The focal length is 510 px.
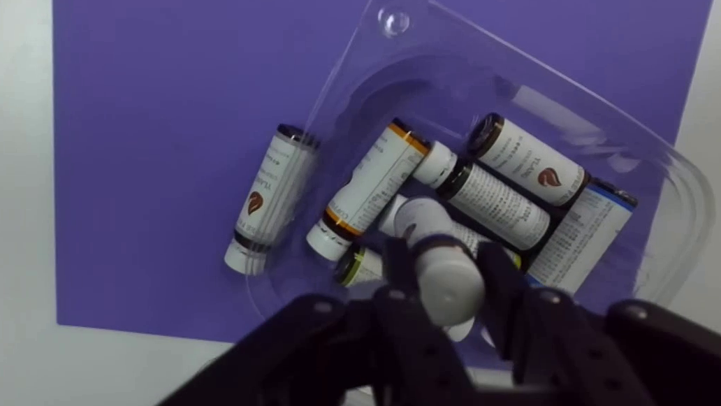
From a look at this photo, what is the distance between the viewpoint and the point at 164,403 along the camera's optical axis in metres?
0.09

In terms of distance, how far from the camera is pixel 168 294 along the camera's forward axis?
0.958 feet

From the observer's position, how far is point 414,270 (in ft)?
0.52

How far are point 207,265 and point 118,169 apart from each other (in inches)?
2.77

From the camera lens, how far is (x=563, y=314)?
0.12m

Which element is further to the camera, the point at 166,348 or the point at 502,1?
the point at 166,348

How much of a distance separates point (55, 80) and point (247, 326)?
167 mm

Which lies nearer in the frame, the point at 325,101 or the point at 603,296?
the point at 325,101

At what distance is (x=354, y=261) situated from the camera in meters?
0.27

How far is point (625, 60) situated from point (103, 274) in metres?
0.31

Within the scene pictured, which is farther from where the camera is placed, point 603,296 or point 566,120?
point 603,296

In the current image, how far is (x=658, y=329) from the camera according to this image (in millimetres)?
114

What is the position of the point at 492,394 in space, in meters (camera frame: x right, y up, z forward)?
(0.024, -0.036, 0.094)

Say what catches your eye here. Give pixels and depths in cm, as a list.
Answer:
- cap (450, 287): 15.5 cm

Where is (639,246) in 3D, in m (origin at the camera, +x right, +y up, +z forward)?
(0.162, -0.025, 0.299)

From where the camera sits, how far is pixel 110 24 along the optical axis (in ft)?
0.85

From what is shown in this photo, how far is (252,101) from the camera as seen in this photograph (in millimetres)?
270

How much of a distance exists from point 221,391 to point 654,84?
0.28 meters
